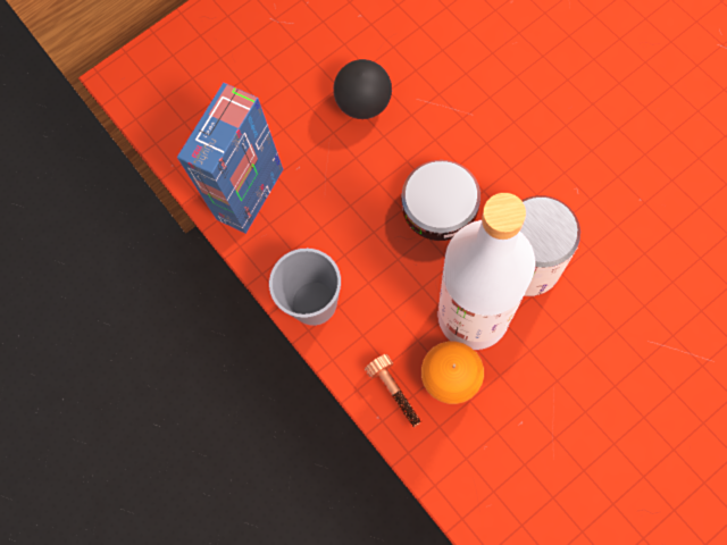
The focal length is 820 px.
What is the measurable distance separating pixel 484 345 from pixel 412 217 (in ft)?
0.51

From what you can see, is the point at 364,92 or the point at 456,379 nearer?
the point at 456,379

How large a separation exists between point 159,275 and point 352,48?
83.8 centimetres

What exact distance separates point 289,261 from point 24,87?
1.25m

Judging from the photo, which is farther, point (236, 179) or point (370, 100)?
point (370, 100)

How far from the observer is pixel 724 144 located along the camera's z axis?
915 mm

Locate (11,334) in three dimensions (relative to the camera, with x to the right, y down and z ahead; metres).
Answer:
(-0.706, 0.124, 1.640)

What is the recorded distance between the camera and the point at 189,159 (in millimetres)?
762

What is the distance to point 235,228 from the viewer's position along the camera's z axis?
3.002 feet

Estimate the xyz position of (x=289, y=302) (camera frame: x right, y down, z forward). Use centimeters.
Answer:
(-7.9, 3.2, 86.6)

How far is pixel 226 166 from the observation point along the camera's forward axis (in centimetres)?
78.0

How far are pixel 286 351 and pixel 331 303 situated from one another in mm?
814

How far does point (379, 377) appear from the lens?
843mm

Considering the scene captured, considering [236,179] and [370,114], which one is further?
[370,114]

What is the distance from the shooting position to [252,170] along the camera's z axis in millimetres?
848

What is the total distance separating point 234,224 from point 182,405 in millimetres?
777

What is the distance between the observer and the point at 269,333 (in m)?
1.61

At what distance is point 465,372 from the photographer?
2.620 ft

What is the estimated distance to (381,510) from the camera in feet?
4.93

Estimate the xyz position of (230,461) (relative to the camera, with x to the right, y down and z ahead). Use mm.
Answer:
(-252, 357, 1542)

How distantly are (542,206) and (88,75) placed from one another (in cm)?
57.0
